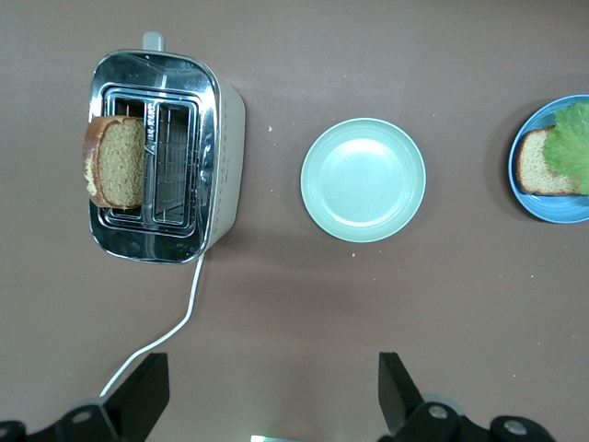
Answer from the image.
### Should the operator aim the camera further left or right to push the slice at (115, 138) out of the frame sooner?
right

### Is the slice at (115, 138) less or more of a hazard to an arm working on the left side of the view than to one on the right?
more

### If the toaster at (193, 114) were pushed directly toward the centre of the photo, which way would it move in the image, left or right?
right

